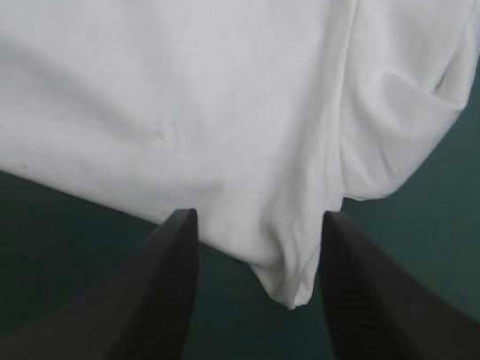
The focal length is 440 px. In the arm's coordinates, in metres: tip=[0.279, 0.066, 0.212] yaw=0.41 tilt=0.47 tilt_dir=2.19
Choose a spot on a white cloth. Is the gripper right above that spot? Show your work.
White cloth: at (250, 80)
Where the gripper would land: (277, 206)
Error right in the image ≈ -0.017 m
Error up in the image ≈ 0.072 m
Image right, in the arm's axes = (cos(yaw), sin(yaw)) = (cos(0.41), sin(0.41)) = (0.917, 0.399)
Image up, in the arm's axes = (-sin(yaw), cos(yaw)) = (-0.399, 0.917)
Move = error right · image right + error up · image up = -0.017 · (0.917, 0.399) + 0.072 · (-0.399, 0.917) = (-0.044, 0.059) m
New position = tip + move = (0.279, 0.066) + (-0.044, 0.059) = (0.235, 0.125) m
Length of the move = √((-0.044)² + 0.059²) = 0.074 m
Lined up (within 0.02 m)? 0.074 ≥ 0.02, so no
